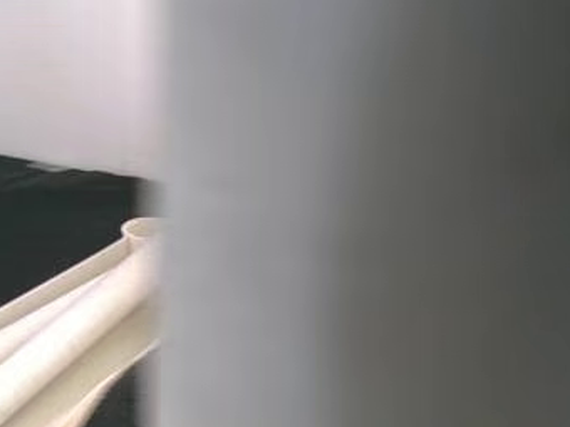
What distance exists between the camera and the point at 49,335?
403 millimetres

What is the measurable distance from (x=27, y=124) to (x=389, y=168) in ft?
2.838

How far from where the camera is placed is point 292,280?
1.95 inches

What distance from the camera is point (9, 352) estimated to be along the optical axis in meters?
0.399

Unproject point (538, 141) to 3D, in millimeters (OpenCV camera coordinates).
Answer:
(18, -5, 48)

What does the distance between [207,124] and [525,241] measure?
26mm

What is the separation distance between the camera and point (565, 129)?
1.88 inches

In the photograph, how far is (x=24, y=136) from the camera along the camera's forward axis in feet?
2.786

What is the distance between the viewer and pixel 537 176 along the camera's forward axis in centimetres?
4.9

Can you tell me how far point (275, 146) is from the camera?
49mm

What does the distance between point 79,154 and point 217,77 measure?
32.76 inches

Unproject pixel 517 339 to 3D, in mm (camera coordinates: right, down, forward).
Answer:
(18, 10, 52)

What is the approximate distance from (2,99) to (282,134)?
0.870 meters

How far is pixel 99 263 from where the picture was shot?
0.509m
